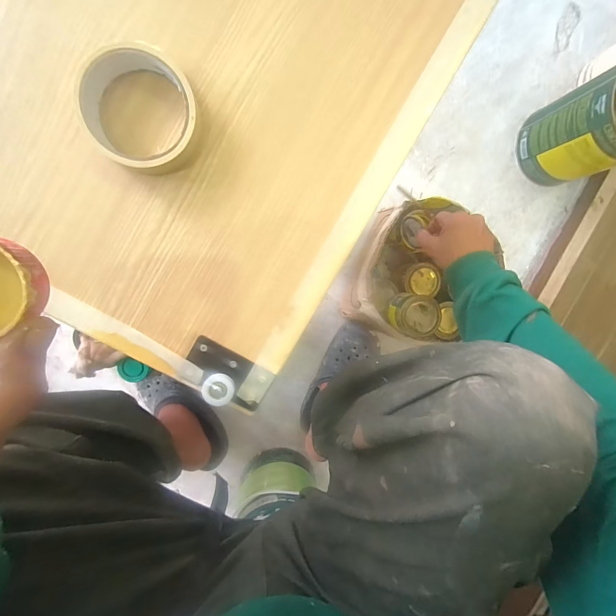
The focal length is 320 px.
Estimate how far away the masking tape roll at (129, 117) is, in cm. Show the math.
Edges: (140, 44), (140, 171)
True size: about 10.5 cm
Size in pixels = 171 - 44 = 127 px
Depth = focal length * true size / size in pixels = 320 * 10.5 / 127 = 26.5 cm
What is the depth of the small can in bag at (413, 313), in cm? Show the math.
Edges: (387, 316), (440, 316)
True size: about 9.3 cm
Size in pixels = 440 - 387 = 53 px
Depth = focal length * true size / size in pixels = 320 * 9.3 / 53 = 56.2 cm
